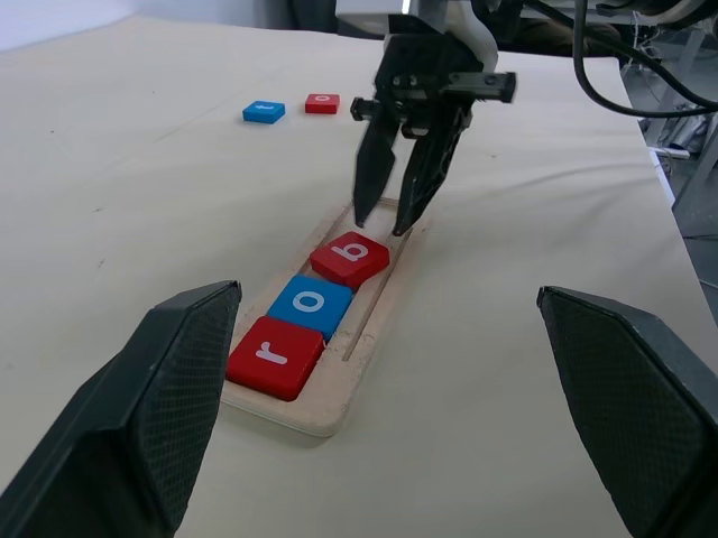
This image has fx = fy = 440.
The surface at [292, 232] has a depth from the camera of 27 cm.
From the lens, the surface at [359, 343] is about 20 cm away.
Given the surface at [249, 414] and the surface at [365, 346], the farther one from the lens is the surface at [365, 346].
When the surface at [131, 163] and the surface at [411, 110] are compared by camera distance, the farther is the surface at [131, 163].
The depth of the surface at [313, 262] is 23 cm.
